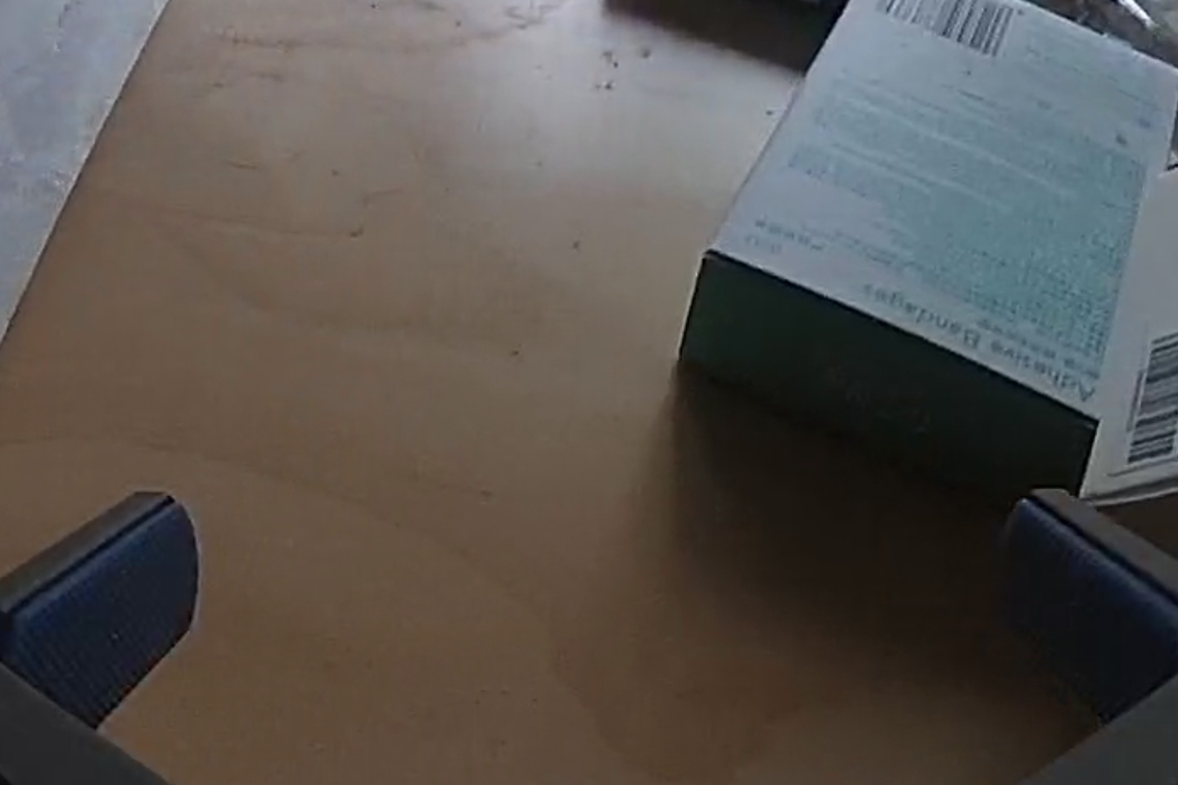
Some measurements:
> I'm about to grab the teal bandage box at pixel (914,271). How wide is it?
6.1 centimeters.
> How far away from the viewer does the teal bandage box at pixel (914,271) sit?
18.8 centimeters.
